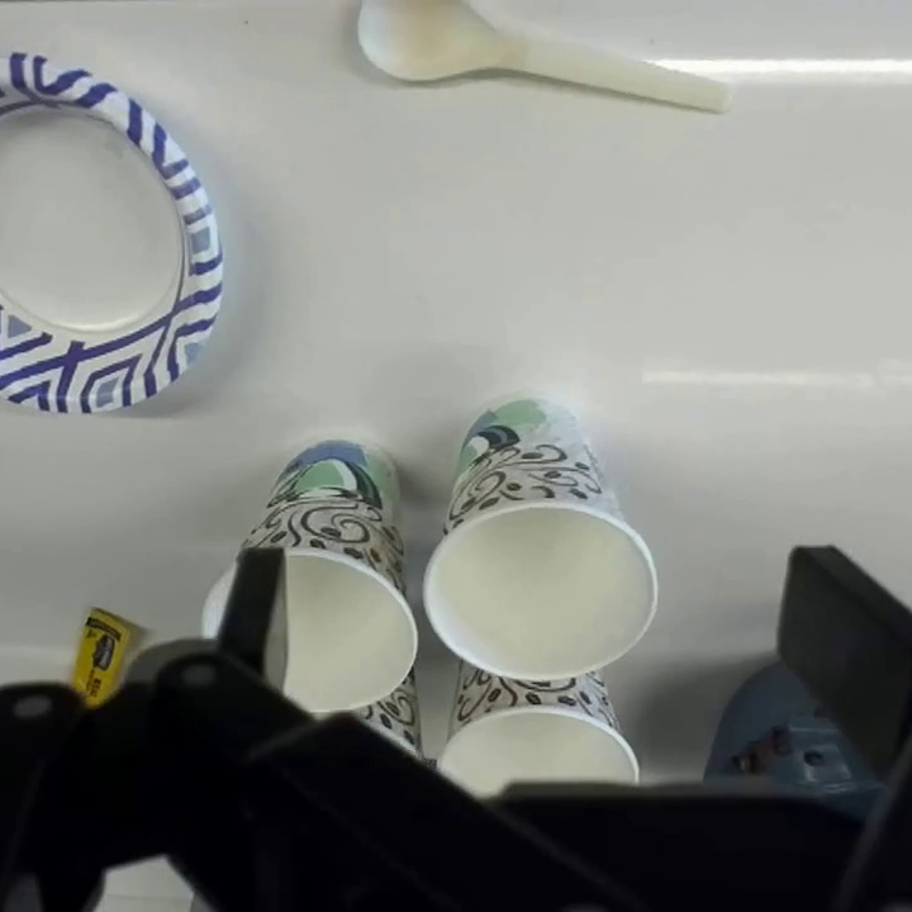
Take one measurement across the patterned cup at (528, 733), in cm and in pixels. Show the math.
Actual span ≈ 7.4 cm
Endpoints: (450, 727), (626, 742)
Span in the image = √((626 − 450)² + (742 − 727)²) = 177 px
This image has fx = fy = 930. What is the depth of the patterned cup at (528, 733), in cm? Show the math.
Distance = focal length × actual span ÷ span in the image = 930 × 7.4 ÷ 177 = 38.9 cm
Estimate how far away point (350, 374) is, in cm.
43.7
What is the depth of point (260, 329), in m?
0.43
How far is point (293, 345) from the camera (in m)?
0.43
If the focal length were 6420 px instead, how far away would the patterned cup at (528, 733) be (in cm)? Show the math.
Distance = focal length × actual span ÷ span in the image = 6420 × 7.4 ÷ 177 = 268.4 cm
